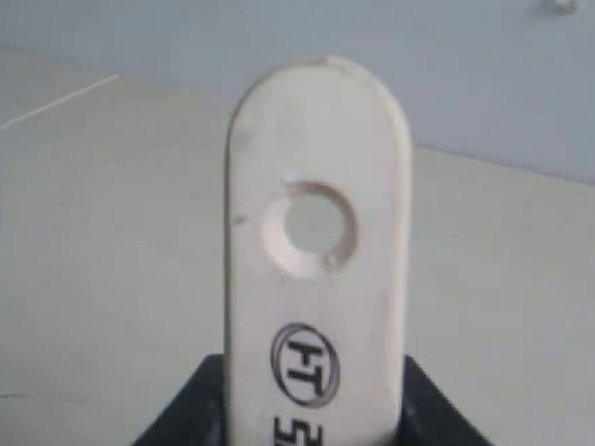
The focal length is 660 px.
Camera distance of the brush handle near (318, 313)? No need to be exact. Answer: Approximately 0.09 meters.
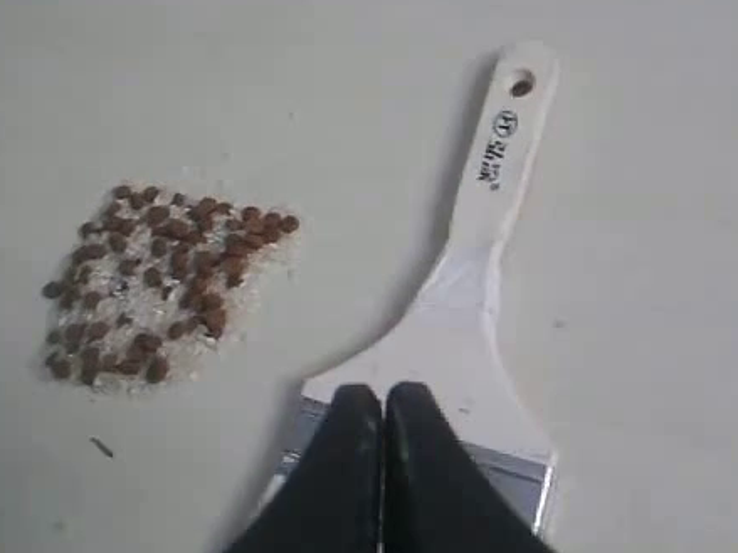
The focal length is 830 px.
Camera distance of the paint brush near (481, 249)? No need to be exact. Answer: Approximately 0.31 meters.
